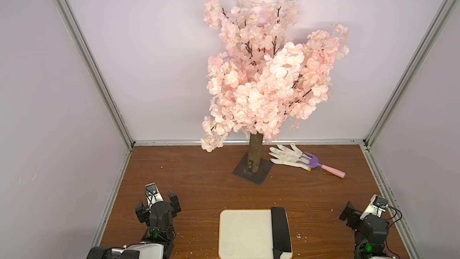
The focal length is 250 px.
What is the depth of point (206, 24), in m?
0.721
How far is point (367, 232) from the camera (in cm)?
69.9
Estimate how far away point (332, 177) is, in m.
1.113
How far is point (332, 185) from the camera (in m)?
1.084
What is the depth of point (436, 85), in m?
0.994
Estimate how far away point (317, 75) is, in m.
0.746
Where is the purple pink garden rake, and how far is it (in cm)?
(314, 162), 113.6 cm
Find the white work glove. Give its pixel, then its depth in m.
(280, 153), 1.187 m
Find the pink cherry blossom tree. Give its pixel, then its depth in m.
(260, 81), 0.617 m
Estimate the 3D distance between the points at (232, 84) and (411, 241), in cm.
89.8
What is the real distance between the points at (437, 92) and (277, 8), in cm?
74.8
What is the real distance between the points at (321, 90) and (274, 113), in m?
0.145
